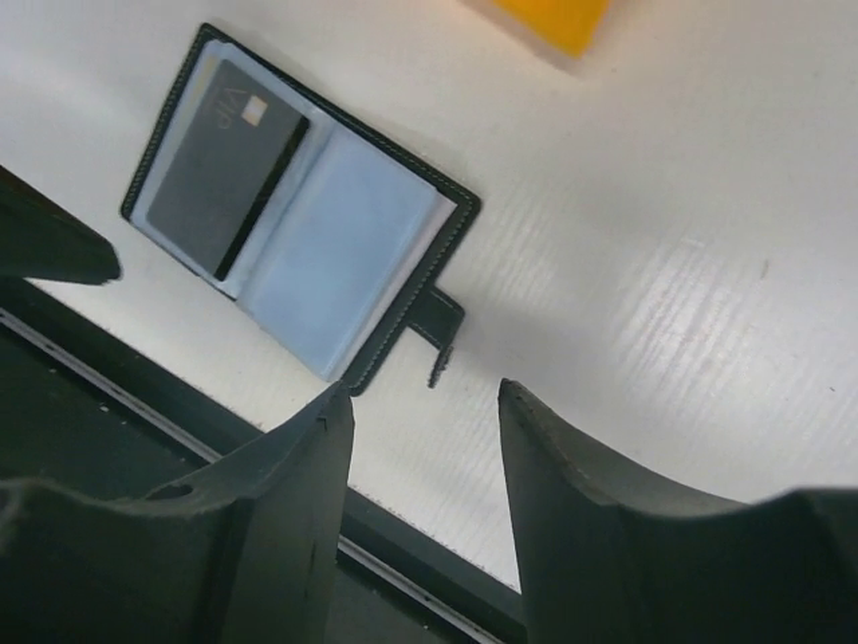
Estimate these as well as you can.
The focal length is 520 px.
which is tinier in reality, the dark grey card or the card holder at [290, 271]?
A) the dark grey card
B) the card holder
A
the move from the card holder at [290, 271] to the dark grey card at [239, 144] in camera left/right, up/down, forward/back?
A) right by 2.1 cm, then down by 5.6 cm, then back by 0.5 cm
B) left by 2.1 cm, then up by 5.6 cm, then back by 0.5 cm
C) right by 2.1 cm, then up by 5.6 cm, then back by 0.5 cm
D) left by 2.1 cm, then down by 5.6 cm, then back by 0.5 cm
B
